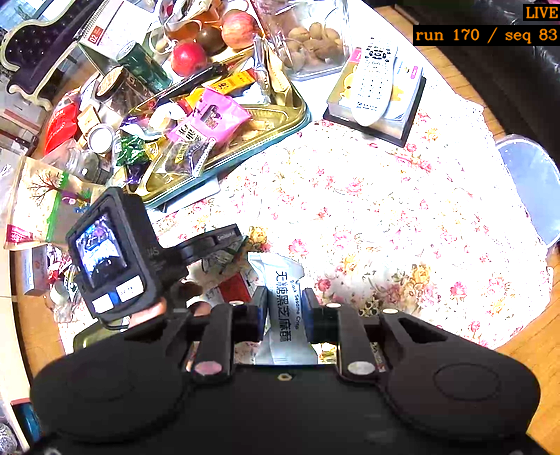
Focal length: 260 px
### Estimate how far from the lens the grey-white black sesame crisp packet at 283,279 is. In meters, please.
0.137m

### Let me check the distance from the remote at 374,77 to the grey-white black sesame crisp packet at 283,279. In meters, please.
0.298m

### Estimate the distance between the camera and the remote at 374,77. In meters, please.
0.288m

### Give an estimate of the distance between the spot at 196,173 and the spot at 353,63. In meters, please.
0.284m

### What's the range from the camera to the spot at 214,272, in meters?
0.357m

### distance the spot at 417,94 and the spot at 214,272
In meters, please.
0.414m

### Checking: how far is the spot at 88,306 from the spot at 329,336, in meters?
0.216m

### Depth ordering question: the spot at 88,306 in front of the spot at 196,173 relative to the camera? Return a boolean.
true

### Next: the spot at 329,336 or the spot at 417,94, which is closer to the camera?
the spot at 329,336

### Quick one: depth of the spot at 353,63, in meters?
0.332m

